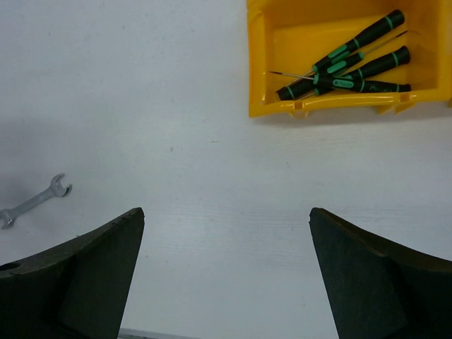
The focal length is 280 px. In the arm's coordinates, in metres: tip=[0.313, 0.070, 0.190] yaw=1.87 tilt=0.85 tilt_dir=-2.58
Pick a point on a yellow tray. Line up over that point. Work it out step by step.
Yellow tray: pixel (258, 63)
Where the gripper would land: (274, 185)
Error right in the image: about -0.011 m
Error up in the image: about 0.135 m
Image right, in the arm's axes = (cos(yaw), sin(yaw)) = (cos(1.87), sin(1.87)) = (-0.295, 0.956)
Image up, in the arm's axes = (-sin(yaw), cos(yaw)) = (-0.956, -0.295)
Move = error right * image right + error up * image up = -0.011 * (-0.295, 0.956) + 0.135 * (-0.956, -0.295) = (-0.126, -0.050) m
Target = tip + move = (0.313, 0.070) + (-0.126, -0.050) = (0.187, 0.020) m
Length of the move = sqrt((-0.126)^2 + (-0.050)^2) = 0.136 m
Lined up before moving (within 0.02 m)? 0.136 >= 0.02, so no
